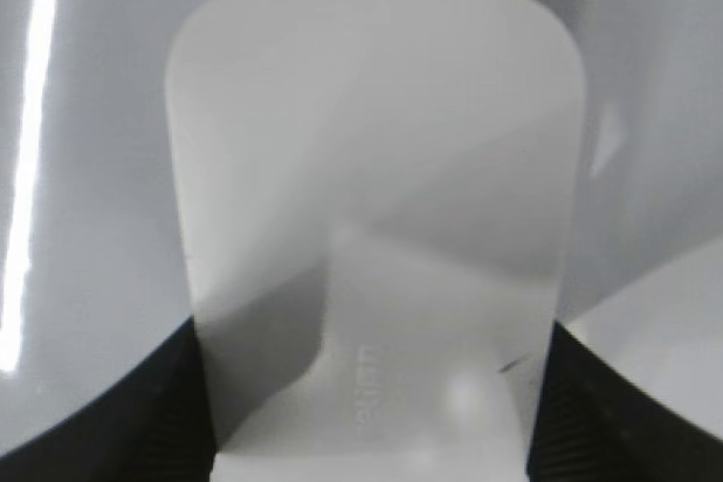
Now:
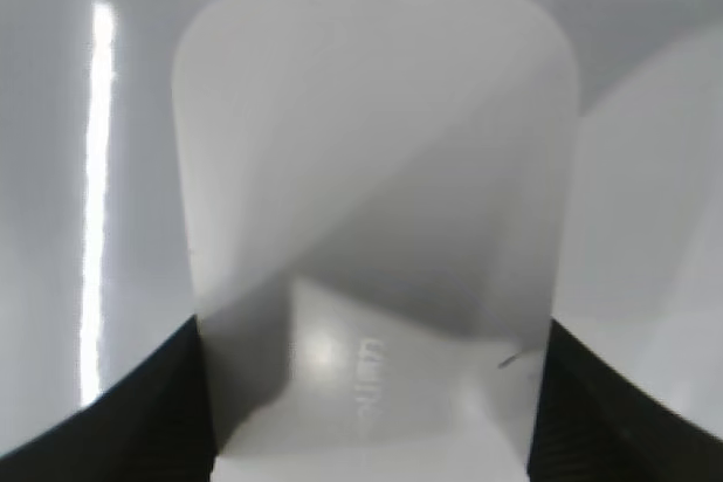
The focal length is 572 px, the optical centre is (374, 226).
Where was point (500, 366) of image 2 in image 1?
moved
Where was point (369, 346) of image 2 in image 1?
moved
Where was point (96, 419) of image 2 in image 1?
on the gripper
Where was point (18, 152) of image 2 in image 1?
out of view
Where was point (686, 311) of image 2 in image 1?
out of view
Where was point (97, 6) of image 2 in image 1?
out of view
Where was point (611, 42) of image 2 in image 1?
out of view
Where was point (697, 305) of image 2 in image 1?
out of view
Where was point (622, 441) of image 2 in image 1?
on the gripper
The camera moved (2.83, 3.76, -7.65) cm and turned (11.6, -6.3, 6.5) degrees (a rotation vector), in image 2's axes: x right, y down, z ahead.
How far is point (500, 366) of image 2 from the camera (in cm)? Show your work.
Match in image 1: it moved, so can't triangulate
Depth ≈ 10.7 cm
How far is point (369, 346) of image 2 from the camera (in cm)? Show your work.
Match in image 1: it moved, so can't triangulate
Depth ≈ 10.7 cm
